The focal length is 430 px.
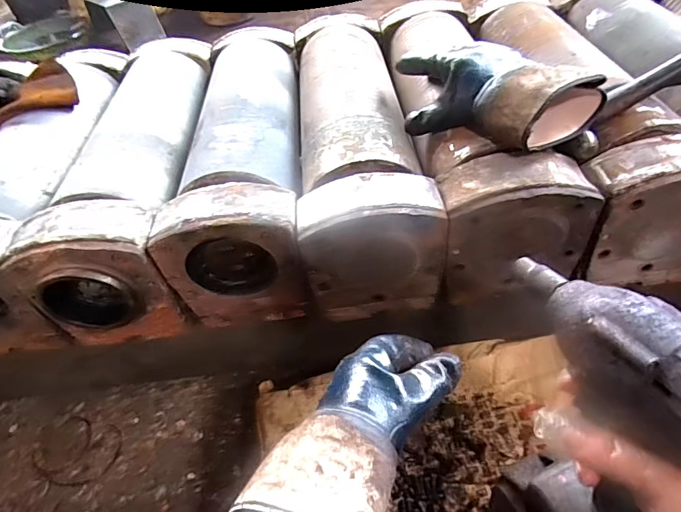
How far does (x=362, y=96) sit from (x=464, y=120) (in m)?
0.150

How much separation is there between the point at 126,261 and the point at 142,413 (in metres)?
0.492

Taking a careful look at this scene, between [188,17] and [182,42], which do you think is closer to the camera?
[182,42]

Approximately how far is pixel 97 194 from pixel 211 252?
0.149 metres

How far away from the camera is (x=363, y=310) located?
0.556 m

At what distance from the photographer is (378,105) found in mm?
576

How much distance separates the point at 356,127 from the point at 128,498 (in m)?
0.718

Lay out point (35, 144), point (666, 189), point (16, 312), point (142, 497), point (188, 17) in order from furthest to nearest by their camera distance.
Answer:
point (188, 17) → point (142, 497) → point (35, 144) → point (16, 312) → point (666, 189)

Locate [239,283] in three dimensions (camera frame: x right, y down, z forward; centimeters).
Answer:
(-13.1, 3.6, 56.1)

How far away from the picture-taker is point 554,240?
0.479 m

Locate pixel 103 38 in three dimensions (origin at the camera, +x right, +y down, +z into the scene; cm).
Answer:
(-120.4, -110.2, 220.0)

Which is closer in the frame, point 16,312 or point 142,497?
point 16,312

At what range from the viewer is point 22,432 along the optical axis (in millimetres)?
800

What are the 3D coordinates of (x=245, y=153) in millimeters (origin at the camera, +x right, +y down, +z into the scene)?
(-116, -125, 528)

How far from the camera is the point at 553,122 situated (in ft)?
1.610

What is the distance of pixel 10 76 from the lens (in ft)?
2.419

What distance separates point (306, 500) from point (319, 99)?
0.519 meters

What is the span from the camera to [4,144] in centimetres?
60.2

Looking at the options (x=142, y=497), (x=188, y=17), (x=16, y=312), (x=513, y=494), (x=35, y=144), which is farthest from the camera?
(x=188, y=17)

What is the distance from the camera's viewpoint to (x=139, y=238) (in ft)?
1.543

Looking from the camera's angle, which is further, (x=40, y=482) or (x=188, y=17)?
(x=188, y=17)

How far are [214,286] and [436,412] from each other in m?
0.474

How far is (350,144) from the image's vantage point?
511 mm
